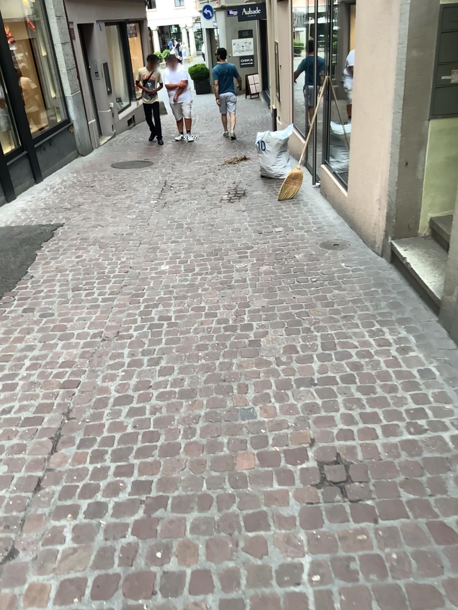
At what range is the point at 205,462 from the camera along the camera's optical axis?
219 centimetres

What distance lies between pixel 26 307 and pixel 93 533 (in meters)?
2.29

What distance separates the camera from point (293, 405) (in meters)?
2.49

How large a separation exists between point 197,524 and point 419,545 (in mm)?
786

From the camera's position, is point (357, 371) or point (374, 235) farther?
point (374, 235)

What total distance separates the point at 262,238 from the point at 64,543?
134 inches

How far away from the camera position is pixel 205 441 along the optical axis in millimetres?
2309

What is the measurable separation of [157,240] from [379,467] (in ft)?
11.2

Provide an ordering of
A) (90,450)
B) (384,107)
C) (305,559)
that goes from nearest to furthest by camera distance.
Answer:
(305,559) → (90,450) → (384,107)

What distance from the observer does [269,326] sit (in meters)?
3.23

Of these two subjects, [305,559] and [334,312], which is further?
[334,312]

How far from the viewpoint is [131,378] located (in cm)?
283

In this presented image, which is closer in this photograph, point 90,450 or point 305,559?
point 305,559

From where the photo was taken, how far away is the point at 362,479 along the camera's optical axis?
202 cm

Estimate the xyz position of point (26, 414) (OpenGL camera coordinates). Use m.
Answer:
(-1.04, -0.60, -2.60)

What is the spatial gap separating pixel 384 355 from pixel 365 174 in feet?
6.67

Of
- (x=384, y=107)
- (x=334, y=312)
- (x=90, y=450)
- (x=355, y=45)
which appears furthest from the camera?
(x=355, y=45)

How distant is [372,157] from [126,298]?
2215mm

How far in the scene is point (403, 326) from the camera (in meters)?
3.07

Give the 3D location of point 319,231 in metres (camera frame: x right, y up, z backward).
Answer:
(0.88, 0.65, -4.88)

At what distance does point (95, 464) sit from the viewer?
7.33 feet

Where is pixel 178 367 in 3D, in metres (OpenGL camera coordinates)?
(-0.28, -0.39, -2.90)

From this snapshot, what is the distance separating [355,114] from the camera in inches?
173
